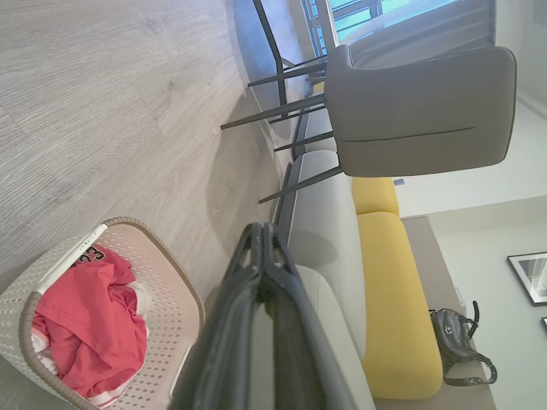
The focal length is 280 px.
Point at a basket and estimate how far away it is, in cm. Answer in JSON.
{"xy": [7, 319], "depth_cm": 30.5}
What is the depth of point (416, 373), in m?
1.313
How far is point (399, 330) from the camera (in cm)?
145.0
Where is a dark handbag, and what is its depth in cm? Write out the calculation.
Location: (456, 339)
Edges: (457, 312), (472, 385)
Apparent size = sqrt((472 - 457)^2 + (385 - 312)^2) = 75 px
Actual size: about 40.4 cm
Distance = focal length * actual size / apparent size = 280 * 40.4 / 75 = 150.8 cm
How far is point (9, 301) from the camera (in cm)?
32.4
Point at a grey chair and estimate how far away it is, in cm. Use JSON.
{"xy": [417, 108], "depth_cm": 86.4}
